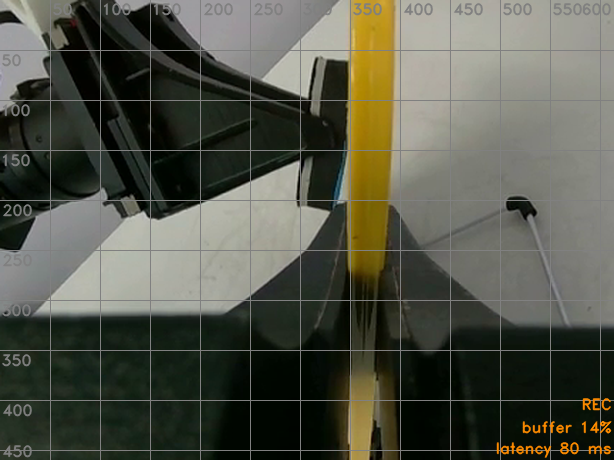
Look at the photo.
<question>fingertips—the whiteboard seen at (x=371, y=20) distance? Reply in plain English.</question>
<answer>Close to 8.5 cm.</answer>
